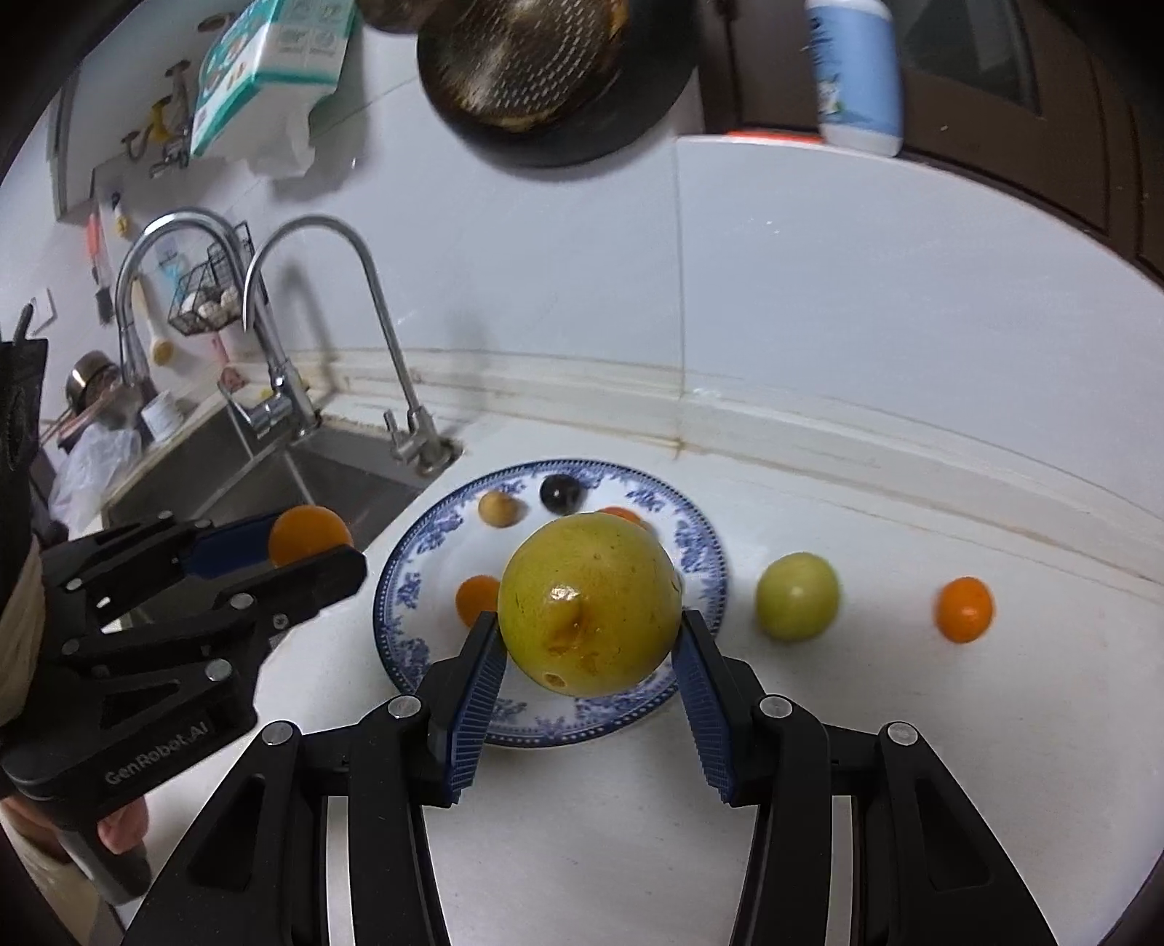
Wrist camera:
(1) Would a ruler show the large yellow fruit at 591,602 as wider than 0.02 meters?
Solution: Yes
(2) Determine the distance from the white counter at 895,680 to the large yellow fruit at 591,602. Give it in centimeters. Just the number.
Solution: 21.4
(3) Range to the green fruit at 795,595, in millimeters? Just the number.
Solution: 207
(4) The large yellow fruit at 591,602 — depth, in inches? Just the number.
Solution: 3.5
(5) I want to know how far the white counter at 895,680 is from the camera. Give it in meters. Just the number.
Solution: 0.192
